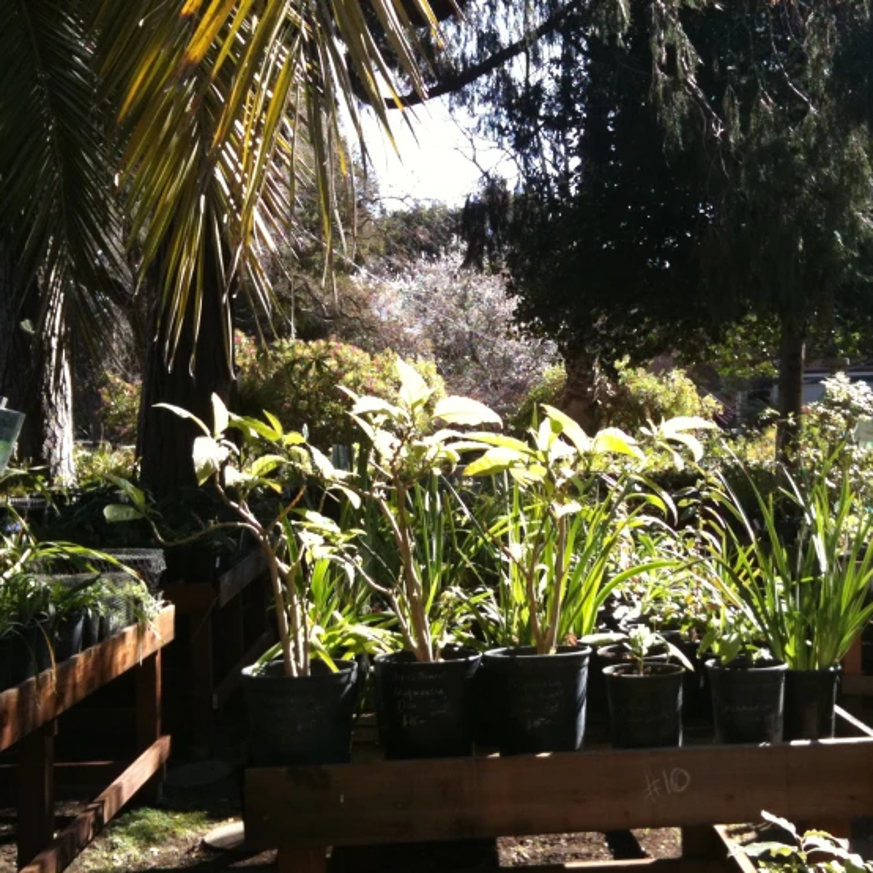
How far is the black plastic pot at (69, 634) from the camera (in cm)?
292.4
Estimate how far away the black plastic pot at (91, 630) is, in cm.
307.2
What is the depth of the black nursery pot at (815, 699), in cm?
255.5
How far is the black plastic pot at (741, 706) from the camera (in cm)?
246.9
